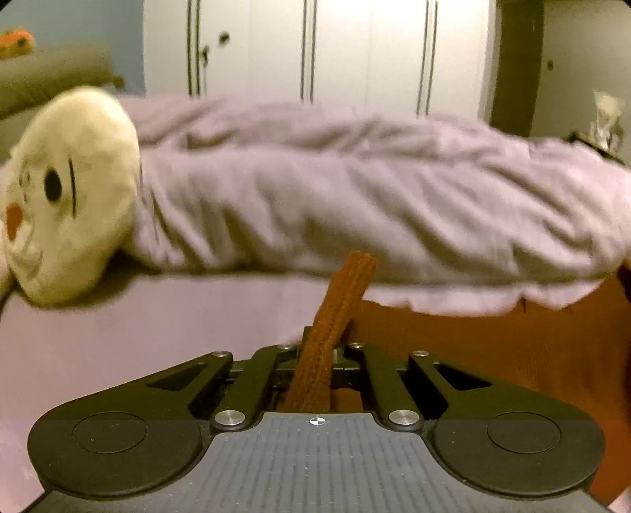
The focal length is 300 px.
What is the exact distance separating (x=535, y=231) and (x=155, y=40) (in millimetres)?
2385

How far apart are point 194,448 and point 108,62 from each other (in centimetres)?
171.6

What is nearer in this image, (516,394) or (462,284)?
(516,394)

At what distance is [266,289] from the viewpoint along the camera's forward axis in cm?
34.4

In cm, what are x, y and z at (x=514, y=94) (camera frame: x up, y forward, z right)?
(194.0, 243.7, 231.5)

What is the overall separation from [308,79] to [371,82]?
41.6 centimetres

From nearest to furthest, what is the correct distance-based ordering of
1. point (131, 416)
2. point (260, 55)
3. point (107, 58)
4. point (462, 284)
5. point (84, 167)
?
point (131, 416)
point (84, 167)
point (462, 284)
point (107, 58)
point (260, 55)

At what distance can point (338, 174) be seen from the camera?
350 mm

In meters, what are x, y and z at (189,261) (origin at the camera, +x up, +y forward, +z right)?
(0.001, 0.346, -0.158)

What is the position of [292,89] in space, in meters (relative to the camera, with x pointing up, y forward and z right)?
(1.144, 1.726, -0.153)

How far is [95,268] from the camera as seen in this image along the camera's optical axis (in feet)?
0.950

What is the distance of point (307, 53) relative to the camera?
1.572m

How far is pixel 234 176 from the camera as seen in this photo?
339 millimetres

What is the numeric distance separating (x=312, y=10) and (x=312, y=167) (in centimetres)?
180.6

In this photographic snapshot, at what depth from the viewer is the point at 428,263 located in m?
0.340

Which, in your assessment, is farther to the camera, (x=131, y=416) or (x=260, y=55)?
(x=260, y=55)

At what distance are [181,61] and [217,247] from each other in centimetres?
200.7

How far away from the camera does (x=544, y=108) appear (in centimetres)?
200.8

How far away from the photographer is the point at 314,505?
0.037 meters

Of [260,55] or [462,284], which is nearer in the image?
[462,284]

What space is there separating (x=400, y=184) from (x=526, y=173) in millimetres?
238

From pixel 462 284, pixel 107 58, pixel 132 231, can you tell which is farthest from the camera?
pixel 107 58

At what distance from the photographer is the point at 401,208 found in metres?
0.336
